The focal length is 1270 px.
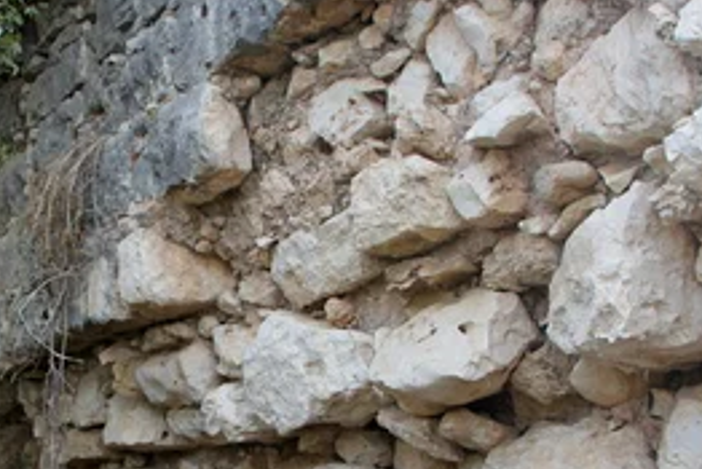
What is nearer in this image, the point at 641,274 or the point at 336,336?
the point at 641,274

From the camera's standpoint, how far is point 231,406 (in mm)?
3873

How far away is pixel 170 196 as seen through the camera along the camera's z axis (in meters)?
4.06

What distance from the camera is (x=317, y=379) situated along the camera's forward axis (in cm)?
353

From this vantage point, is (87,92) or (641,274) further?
(87,92)

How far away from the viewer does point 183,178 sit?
12.9 feet

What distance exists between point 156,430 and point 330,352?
113 cm

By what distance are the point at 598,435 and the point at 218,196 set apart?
60.7 inches

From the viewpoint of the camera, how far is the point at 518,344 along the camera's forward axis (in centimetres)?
312

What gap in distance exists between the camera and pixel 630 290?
8.97 feet

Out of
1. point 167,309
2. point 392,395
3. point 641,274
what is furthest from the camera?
point 167,309

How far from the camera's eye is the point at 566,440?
3.07 meters

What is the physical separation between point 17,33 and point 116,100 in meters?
1.01

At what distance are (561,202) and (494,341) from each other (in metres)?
0.37

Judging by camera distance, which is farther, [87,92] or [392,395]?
[87,92]

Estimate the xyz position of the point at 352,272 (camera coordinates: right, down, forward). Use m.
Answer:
(0.00, 0.11, 3.53)

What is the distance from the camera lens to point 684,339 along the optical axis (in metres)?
2.73

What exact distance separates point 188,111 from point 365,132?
670mm

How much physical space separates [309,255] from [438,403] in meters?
0.63

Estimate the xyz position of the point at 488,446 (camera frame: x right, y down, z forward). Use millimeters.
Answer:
(353, 546, 3288)

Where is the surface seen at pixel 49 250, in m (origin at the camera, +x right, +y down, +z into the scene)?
(-1.08, 0.06, 4.48)

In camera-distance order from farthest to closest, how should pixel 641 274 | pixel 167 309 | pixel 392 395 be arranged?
pixel 167 309 > pixel 392 395 > pixel 641 274

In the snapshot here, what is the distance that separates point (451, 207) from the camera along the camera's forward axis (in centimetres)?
325
